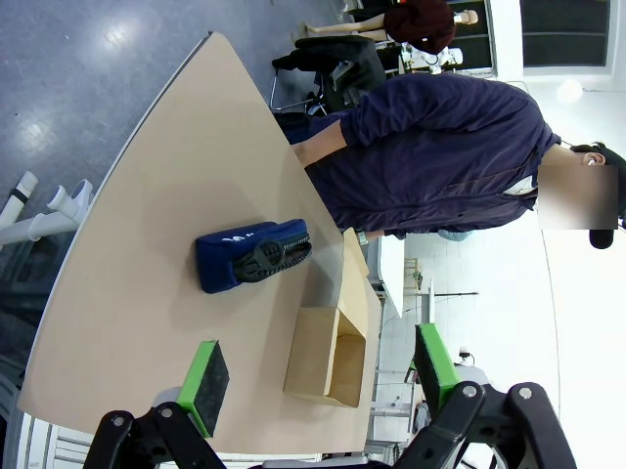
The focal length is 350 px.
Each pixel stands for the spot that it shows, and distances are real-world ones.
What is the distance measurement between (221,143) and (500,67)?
5.213 m

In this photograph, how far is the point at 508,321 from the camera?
398.1 cm

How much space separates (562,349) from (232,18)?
4785mm

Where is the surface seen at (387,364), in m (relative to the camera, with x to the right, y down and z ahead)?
(0.845, 1.437, 3.834)

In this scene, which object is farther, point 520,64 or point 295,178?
point 520,64

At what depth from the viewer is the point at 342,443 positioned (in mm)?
926

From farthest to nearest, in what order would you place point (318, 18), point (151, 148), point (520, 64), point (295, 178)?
point (520, 64) > point (318, 18) > point (295, 178) > point (151, 148)

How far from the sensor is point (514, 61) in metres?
4.040

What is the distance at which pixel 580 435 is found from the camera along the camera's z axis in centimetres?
278.7

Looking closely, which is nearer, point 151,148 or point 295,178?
point 151,148

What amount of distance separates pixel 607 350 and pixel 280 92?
15.241 feet

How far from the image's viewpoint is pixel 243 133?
56.8 centimetres

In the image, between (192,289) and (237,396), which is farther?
(237,396)

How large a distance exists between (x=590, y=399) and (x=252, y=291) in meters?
4.514

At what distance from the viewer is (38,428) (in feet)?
0.956

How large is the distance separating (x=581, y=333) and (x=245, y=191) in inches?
184.32

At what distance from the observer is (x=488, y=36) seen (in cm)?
395.3

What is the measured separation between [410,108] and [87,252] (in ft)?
2.274

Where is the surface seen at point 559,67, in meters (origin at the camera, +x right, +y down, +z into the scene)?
(3.736, -2.615, 3.997)

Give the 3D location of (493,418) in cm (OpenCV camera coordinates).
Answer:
(6.3, 6.3, 10.2)

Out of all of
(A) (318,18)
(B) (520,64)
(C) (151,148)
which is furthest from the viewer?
(B) (520,64)

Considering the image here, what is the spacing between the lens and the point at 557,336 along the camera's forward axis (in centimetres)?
358.5

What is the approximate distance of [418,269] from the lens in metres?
4.808
